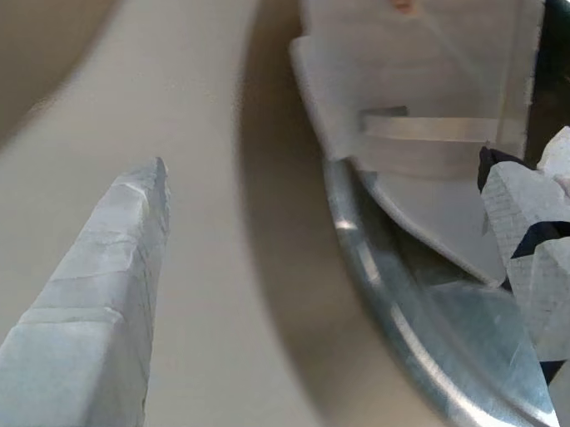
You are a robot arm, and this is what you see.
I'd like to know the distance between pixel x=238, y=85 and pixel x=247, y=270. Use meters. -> 0.061 meters
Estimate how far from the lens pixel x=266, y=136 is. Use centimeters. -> 17.6 centimeters
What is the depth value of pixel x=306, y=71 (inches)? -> 7.2 inches
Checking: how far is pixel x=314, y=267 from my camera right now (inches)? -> 6.8 inches
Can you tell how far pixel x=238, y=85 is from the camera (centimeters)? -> 17.6 centimeters
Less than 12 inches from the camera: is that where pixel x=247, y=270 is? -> yes
